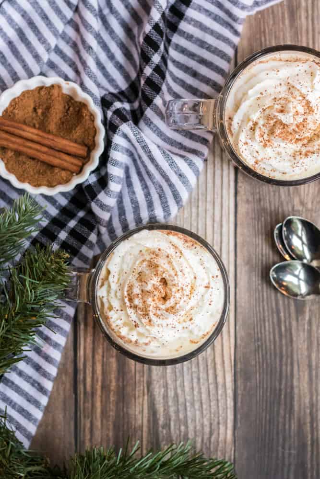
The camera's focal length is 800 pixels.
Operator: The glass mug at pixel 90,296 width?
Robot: About 0.105 m.
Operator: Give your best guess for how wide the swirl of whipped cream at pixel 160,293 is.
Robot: About 0.081 m.
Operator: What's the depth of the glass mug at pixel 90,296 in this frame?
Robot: About 0.532 m.
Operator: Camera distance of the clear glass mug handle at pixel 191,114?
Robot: About 0.539 m.
